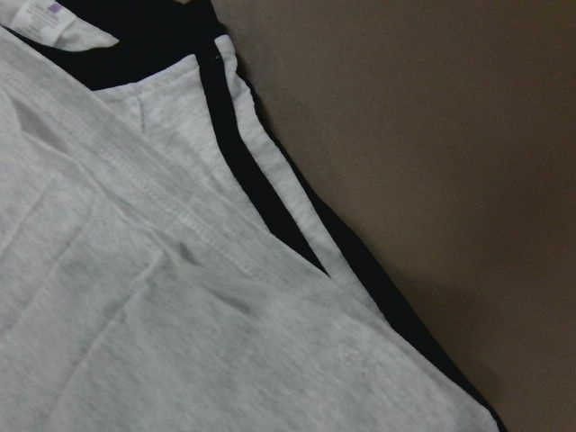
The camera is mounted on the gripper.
Report the depth value at the surface at (256, 159). (in cm) Round it. Tell me briefly.

Roughly 18cm from the viewpoint.

What's the range from the camera to the surface at (72, 362) in cm? Round it. Tell me briefly.

Around 19cm.

Taking depth into account, what's the distance between the surface at (72, 362) and the surface at (404, 376) in cm? Round it. Tell me briefly.

Best guess: 15cm.

how far is it the surface at (151, 345) to the surface at (493, 207)
(in cm) Round it. Tell me briefly.

Around 16cm, point to point.

Distance of the surface at (151, 345) from the lens in cm? Round it. Tell me briefly.

I'd estimate 18cm.

Judge whether the surface at (404, 376) lies more than 20cm away from the camera. (Y/N)

N

Tell me the distance between the camera and the surface at (493, 207). (in cm) Round it. Tell me briefly.

Estimated at 17cm.

